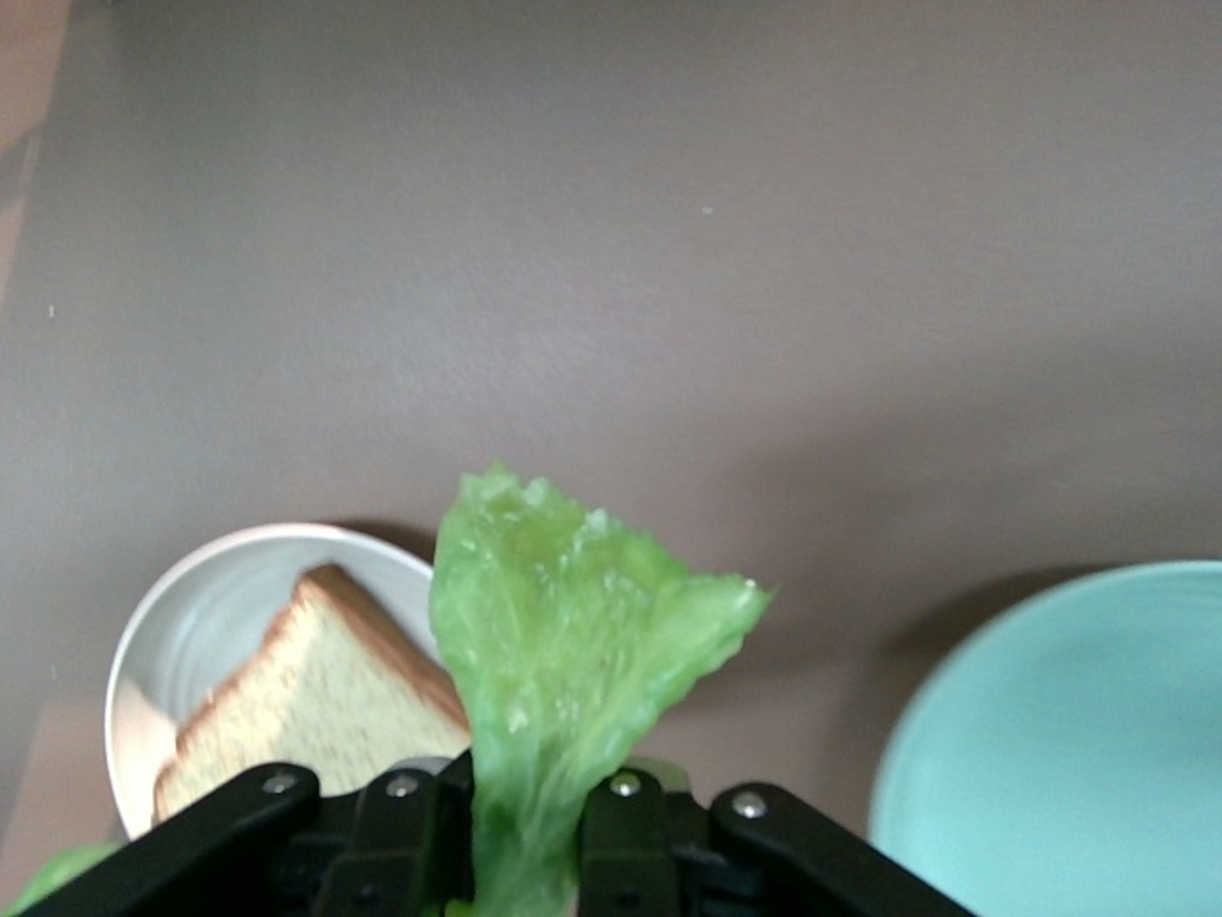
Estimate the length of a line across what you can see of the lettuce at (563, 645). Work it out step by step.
Actual span ≈ 5.8 cm
Edge pixels: (474, 828), (623, 523)
Span in the image = sqrt((623 - 474)^2 + (828 - 523)^2) = 339 px
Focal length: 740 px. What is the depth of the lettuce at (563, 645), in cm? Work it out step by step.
Depth = focal length * actual span / span in the image = 740 * 5.8 / 339 = 12.7 cm
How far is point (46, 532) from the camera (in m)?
0.336
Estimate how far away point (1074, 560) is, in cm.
25.3
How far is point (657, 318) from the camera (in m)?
0.272
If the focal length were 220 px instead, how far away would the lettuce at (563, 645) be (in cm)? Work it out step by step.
Depth = focal length * actual span / span in the image = 220 * 5.8 / 339 = 3.8 cm
